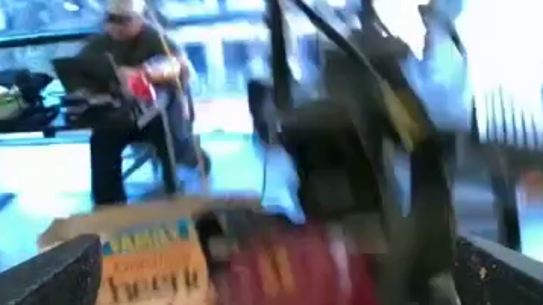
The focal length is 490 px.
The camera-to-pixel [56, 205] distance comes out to 9 feet.
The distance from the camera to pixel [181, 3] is 11 feet.
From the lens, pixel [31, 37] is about 11 feet away.
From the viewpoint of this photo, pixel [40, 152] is 12 feet away.
